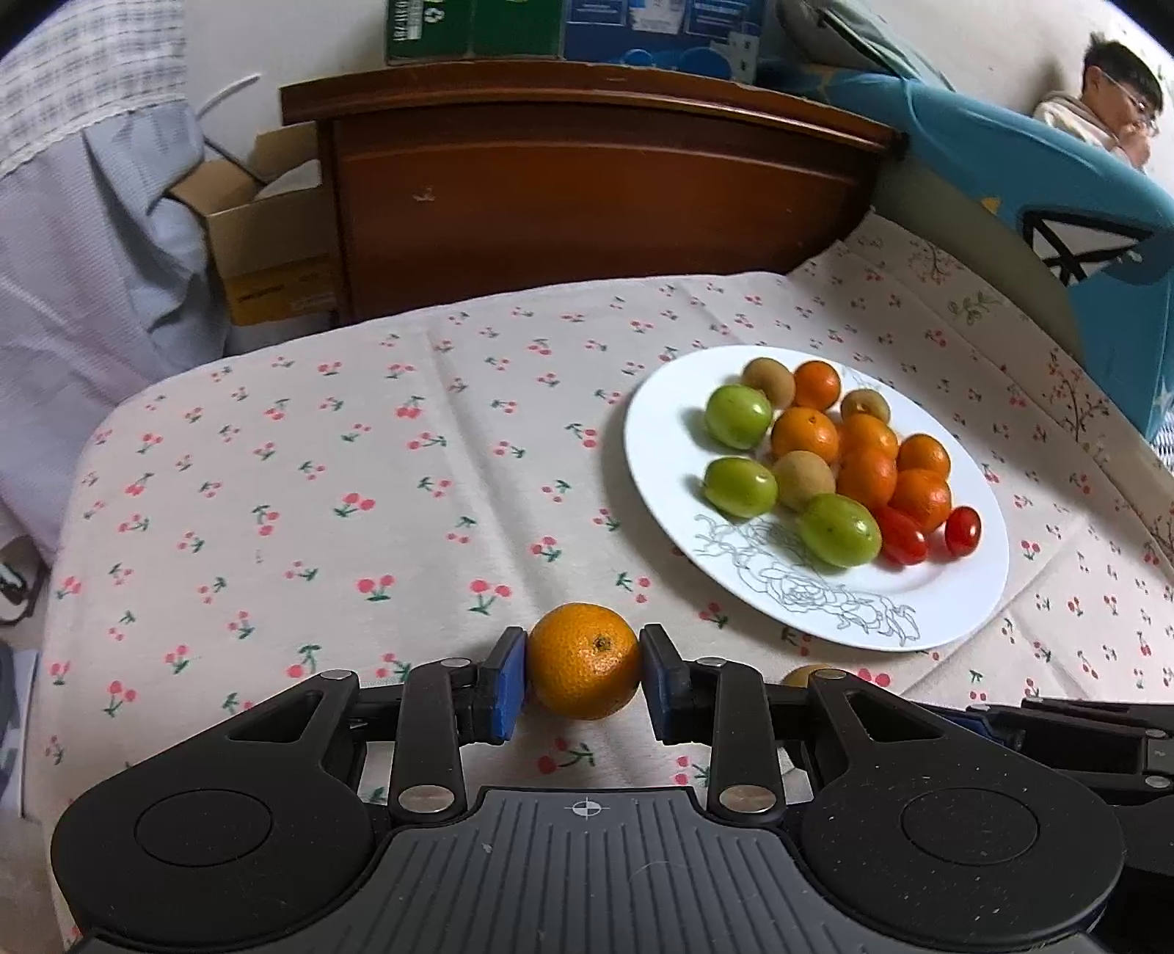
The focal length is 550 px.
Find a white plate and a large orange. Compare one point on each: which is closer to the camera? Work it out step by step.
White plate: pixel (878, 604), depth ≈ 19.2 cm
Large orange: pixel (580, 650), depth ≈ 13.6 cm
Comparison: 13.6 < 19.2
Closer: large orange
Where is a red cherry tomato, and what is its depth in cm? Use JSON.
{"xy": [963, 528], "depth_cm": 20.8}
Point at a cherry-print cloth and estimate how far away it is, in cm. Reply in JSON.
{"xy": [368, 498], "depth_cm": 22.1}
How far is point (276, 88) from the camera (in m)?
0.479
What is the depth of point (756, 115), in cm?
31.3
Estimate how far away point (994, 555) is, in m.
0.212
